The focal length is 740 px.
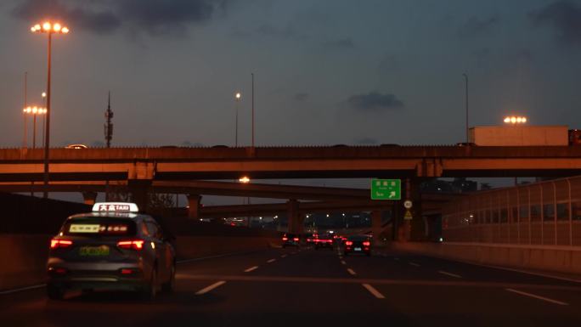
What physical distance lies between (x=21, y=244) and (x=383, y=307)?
8451 millimetres

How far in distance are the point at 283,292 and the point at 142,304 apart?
3.60 meters

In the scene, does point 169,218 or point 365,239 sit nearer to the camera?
point 169,218

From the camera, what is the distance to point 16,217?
17172 mm

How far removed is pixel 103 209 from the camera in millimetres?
17984

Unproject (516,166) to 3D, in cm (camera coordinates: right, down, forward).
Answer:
(1777, 20, 5856)

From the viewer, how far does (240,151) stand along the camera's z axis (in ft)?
197

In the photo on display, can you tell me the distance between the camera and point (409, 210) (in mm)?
60562

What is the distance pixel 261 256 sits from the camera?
36.2 metres

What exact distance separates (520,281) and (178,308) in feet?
38.7

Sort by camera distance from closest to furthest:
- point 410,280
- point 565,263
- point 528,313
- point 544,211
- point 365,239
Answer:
point 528,313, point 410,280, point 565,263, point 544,211, point 365,239

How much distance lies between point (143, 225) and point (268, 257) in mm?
21924

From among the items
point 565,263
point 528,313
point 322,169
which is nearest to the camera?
point 528,313

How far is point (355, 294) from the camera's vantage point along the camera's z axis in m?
15.1

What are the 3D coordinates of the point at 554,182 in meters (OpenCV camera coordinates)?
(10.11, 0.72, 28.50)

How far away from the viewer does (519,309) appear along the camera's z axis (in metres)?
12.8

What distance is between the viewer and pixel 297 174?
62.7 metres

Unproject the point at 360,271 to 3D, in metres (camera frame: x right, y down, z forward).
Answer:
(2.24, 3.45, 23.80)

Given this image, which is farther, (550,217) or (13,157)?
(13,157)

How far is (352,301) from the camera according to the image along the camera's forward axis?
13.5 m

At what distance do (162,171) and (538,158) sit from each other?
3007cm

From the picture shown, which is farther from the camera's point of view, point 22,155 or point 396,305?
point 22,155

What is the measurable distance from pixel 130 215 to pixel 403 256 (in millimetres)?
31544
